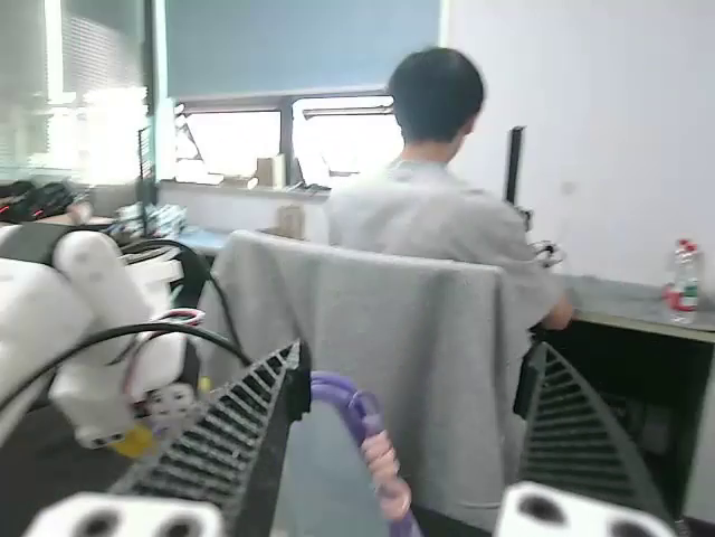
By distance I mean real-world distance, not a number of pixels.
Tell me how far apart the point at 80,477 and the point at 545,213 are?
5.512 ft

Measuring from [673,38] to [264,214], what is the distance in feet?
5.565

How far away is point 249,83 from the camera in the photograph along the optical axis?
2441mm

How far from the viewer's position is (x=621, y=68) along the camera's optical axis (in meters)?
1.663

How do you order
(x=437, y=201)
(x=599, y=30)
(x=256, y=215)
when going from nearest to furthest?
(x=437, y=201) < (x=599, y=30) < (x=256, y=215)

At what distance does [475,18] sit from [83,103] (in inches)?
74.52

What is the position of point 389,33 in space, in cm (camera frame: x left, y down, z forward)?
(-15.9, -94.1, 207.5)

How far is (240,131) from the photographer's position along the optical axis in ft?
8.158

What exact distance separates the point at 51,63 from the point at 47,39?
105 millimetres

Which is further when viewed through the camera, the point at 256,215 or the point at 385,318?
the point at 256,215

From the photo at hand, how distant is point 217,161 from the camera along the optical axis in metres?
2.569

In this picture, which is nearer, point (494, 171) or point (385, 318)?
point (385, 318)

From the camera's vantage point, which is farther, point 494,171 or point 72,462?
point 494,171

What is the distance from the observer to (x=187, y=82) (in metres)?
2.623

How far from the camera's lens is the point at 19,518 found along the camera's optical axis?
0.455 metres

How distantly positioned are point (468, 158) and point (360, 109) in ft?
1.751

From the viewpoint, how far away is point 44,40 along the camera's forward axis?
2.364 m

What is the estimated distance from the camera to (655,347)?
4.754ft

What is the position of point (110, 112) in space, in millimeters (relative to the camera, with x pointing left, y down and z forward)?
(1229, -775, 2604)

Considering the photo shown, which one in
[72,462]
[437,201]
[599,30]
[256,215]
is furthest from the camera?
[256,215]

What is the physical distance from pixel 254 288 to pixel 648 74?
156.5cm

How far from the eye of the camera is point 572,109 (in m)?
1.749

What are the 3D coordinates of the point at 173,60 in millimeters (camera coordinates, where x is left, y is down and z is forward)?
(919, -1055, 2649)
